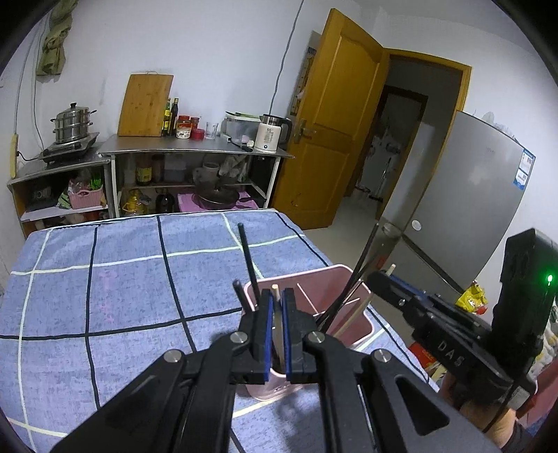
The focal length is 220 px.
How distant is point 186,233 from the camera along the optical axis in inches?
17.74

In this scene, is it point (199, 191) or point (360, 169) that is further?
point (360, 169)

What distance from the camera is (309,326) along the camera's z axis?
0.298 ft

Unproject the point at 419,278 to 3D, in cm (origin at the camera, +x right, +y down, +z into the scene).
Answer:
(75.6, 20.4, 94.2)

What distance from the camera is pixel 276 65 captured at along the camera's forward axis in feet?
4.111

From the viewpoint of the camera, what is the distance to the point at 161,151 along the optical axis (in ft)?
2.997

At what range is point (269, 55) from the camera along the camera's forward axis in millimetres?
1170

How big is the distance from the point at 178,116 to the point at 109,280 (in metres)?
1.319

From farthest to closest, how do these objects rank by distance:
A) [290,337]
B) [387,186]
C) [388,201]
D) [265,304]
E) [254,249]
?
1. [387,186]
2. [388,201]
3. [254,249]
4. [265,304]
5. [290,337]

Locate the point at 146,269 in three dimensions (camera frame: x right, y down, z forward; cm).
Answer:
(-23.8, 5.4, 34.1)

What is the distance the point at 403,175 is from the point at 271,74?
2.140 metres

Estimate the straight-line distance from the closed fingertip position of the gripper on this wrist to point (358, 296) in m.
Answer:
0.167

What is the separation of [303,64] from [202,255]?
178.1cm

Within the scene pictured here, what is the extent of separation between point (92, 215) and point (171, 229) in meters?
0.962

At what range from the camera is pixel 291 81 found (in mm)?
1396

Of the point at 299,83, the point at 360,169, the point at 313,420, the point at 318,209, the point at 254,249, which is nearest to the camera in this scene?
the point at 313,420

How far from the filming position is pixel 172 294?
0.316 meters

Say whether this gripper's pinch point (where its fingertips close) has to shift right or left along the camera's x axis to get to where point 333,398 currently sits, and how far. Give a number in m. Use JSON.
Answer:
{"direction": "right", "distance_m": 0.018}

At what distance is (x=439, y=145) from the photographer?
74.29 inches

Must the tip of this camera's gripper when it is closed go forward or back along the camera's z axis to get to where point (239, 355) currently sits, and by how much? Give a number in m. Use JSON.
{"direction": "back", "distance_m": 0.058}

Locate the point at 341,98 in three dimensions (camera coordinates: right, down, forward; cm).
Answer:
(49.7, -106.8, 131.8)

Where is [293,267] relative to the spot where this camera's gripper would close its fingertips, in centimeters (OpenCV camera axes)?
(3.7, 2.5, 32.6)

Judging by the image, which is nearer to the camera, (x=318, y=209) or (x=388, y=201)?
(x=318, y=209)

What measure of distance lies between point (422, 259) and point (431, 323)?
106.4 cm

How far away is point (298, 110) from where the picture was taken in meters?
1.317

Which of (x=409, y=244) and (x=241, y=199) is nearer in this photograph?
(x=409, y=244)

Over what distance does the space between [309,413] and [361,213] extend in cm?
300.3
